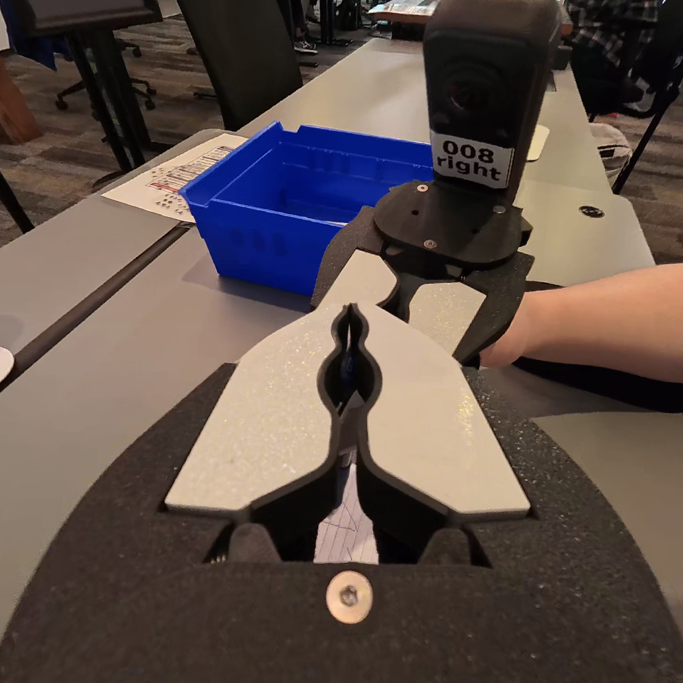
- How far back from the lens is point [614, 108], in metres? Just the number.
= 1.714
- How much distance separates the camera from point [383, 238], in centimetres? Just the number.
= 18.4
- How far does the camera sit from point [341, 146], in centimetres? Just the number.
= 47.8
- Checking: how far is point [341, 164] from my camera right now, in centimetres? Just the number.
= 49.2
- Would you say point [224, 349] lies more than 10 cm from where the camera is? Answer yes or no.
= Yes.
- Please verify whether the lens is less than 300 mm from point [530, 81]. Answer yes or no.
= Yes.
